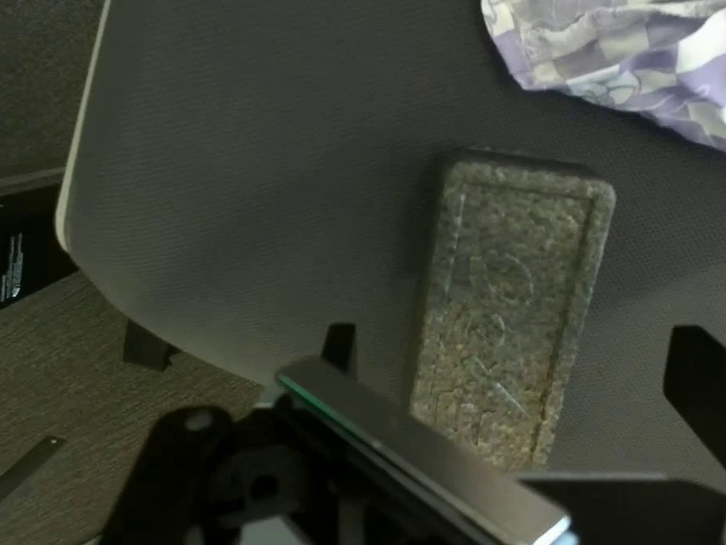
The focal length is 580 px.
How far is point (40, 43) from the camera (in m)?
0.904
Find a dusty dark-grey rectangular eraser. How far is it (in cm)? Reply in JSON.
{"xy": [526, 207], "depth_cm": 17.4}
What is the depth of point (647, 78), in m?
0.163
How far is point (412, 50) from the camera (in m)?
0.182
